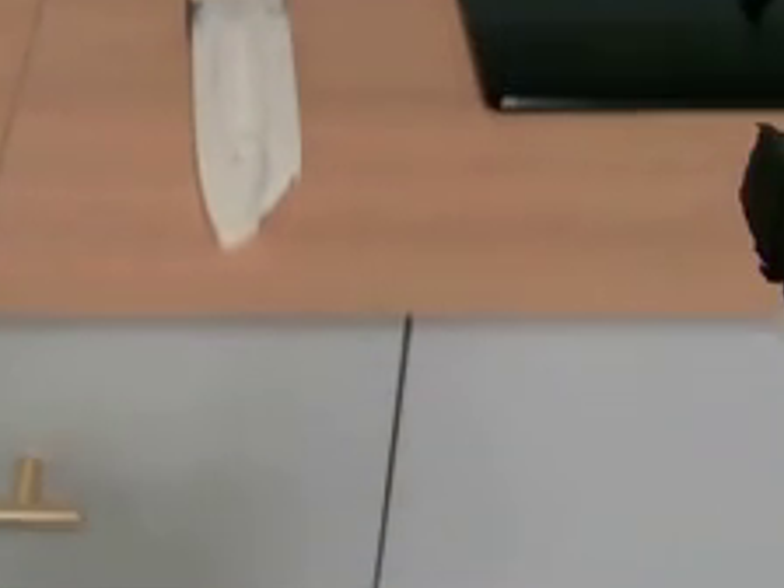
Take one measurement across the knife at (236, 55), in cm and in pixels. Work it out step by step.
Real size ≈ 4.1 cm
Opposite edges: (193, 59), (290, 51)
Apparent size = √((290 − 193)² + (59 − 51)²) = 97 px
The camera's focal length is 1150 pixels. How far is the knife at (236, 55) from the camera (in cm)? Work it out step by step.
Depth = focal length × real size ÷ apparent size = 1150 × 4.1 ÷ 97 = 48.6 cm
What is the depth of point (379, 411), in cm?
45.0
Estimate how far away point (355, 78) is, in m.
0.478
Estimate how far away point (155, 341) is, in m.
0.415
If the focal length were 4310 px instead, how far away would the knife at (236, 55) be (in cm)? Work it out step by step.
Depth = focal length × real size ÷ apparent size = 4310 × 4.1 ÷ 97 = 182.2 cm
